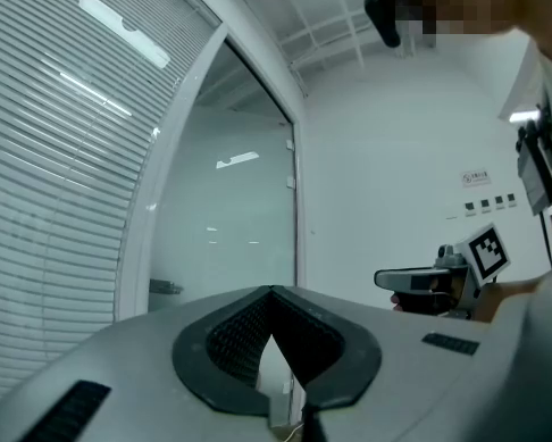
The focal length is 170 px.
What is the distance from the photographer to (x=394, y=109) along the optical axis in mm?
1176

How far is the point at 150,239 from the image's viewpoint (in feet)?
1.218

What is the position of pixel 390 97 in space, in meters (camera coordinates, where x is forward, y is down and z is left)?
(1.215, -1.136, -1.099)

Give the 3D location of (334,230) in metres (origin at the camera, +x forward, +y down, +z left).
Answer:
(1.249, 0.071, -0.434)

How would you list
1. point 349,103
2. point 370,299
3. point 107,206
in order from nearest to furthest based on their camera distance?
point 107,206 → point 370,299 → point 349,103

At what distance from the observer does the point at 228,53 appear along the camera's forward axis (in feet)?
2.424

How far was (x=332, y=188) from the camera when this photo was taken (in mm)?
1333

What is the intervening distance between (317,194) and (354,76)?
1532 millimetres

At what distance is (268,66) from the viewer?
103.7cm

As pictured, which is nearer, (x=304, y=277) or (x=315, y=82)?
(x=304, y=277)

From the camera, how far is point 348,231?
3.925 ft

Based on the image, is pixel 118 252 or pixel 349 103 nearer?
pixel 118 252

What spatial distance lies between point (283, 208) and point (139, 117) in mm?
883

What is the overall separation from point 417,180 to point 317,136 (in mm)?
958

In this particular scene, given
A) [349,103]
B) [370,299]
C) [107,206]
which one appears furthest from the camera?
[349,103]

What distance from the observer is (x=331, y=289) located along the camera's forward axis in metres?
1.159

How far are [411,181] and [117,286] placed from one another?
1561 mm

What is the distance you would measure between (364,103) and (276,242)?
1558 millimetres

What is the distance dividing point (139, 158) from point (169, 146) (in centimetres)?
10.9

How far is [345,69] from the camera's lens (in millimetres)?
1574

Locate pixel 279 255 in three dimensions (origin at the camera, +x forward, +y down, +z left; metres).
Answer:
(0.990, 0.198, -0.024)

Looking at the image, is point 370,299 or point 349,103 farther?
point 349,103

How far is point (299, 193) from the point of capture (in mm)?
1234
